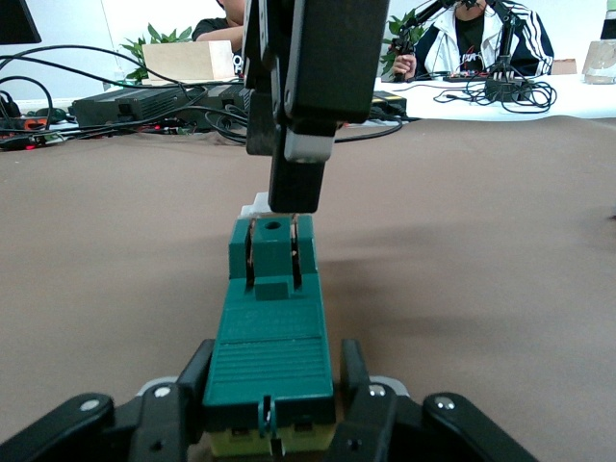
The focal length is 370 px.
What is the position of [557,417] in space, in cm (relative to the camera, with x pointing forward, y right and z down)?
(14.3, 9.5, 7.0)

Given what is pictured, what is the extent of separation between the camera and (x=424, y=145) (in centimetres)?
48.6

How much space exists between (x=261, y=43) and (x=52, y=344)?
18.4 cm

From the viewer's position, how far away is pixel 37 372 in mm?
175

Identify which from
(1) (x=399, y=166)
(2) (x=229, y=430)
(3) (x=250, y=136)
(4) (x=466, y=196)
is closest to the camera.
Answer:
(2) (x=229, y=430)

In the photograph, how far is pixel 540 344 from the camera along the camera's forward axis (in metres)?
0.176

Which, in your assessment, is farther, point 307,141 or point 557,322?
point 557,322

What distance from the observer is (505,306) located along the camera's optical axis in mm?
201

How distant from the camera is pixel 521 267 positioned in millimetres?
233

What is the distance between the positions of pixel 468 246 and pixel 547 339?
0.090 meters

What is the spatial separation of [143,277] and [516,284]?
0.231 meters

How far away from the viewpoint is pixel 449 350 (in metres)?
0.176

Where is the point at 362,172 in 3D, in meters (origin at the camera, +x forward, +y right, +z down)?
(0.402, 0.055, -0.067)

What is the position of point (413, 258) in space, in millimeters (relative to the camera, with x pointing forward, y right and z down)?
(248, 68, 15)

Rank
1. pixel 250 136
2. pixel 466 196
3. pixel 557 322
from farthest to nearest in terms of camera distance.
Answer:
pixel 466 196 > pixel 250 136 > pixel 557 322

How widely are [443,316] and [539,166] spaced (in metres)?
0.287

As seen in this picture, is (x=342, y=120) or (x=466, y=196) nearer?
(x=342, y=120)

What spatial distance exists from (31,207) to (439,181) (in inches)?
15.79

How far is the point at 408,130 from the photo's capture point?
21.97 inches

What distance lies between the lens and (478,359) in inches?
6.70

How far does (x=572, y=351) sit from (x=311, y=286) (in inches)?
4.90

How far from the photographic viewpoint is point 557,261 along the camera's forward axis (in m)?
0.237

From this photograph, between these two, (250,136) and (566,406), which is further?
(250,136)
